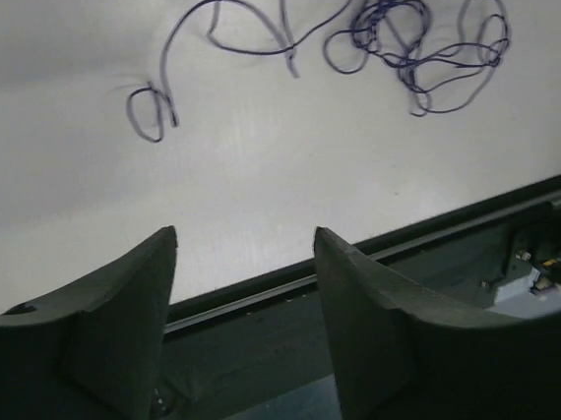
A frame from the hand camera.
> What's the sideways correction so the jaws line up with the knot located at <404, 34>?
right by 11.6 centimetres
